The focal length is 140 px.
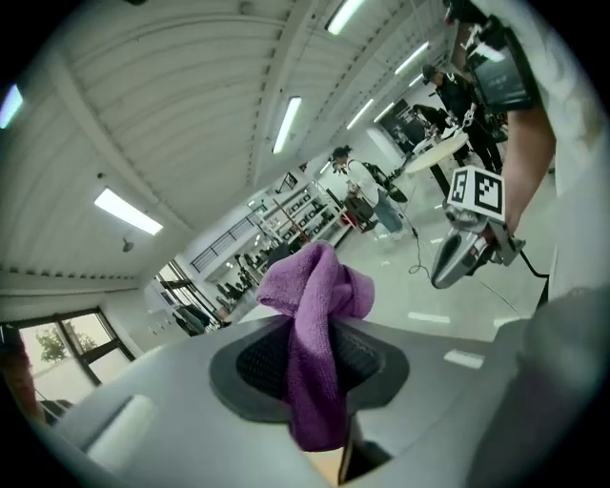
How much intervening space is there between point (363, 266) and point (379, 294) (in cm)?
72.9

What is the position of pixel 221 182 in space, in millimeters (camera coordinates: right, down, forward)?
(-1724, -1290, 2626)

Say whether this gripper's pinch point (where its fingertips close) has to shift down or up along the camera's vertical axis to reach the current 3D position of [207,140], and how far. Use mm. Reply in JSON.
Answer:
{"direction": "up", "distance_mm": 1483}

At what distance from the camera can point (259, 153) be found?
8.038ft

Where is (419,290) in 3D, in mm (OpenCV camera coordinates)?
(1077, 430, 1097)

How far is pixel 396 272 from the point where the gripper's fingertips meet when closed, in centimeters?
180.0

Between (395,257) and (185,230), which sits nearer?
(395,257)

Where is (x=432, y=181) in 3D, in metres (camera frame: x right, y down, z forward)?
(2.763, -1.358, 2.354)

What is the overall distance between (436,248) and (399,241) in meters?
0.646

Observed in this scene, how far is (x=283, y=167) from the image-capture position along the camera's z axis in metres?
3.889

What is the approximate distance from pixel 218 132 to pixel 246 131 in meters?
0.525

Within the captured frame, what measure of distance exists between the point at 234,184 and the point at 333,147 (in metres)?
3.279

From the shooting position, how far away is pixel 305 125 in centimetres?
291.1

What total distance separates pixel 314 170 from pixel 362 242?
2.851m

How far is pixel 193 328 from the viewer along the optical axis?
257.1 centimetres

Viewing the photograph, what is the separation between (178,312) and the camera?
2585 millimetres

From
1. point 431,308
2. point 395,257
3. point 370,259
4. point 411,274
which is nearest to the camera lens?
point 431,308

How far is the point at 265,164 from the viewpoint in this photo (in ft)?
10.895

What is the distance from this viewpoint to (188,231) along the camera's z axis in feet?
8.634

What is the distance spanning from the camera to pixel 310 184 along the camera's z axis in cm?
391.9

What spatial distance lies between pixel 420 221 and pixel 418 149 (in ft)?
7.120

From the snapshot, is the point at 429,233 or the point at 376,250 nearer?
the point at 429,233

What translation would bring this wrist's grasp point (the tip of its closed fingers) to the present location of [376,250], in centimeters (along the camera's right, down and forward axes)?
(118.4, 4.6, 213.7)

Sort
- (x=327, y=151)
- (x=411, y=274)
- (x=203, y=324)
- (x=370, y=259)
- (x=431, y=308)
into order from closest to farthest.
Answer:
(x=431, y=308)
(x=411, y=274)
(x=370, y=259)
(x=203, y=324)
(x=327, y=151)

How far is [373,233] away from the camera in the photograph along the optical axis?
2.779m

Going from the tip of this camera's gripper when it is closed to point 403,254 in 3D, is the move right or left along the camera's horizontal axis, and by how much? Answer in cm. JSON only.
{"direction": "right", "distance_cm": 127.9}
